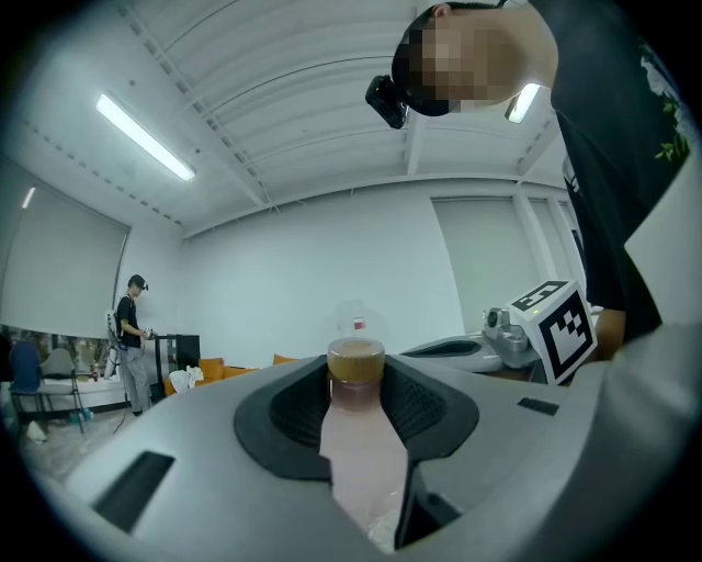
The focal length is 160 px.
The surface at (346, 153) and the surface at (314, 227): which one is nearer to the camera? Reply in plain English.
The nearer to the camera, of the surface at (346, 153) and the surface at (314, 227), is the surface at (346, 153).
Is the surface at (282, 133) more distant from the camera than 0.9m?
yes
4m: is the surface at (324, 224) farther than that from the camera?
no
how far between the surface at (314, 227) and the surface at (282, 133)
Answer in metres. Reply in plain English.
The vector from the surface at (314, 227) to the surface at (282, 133) has a length of 1.15m.
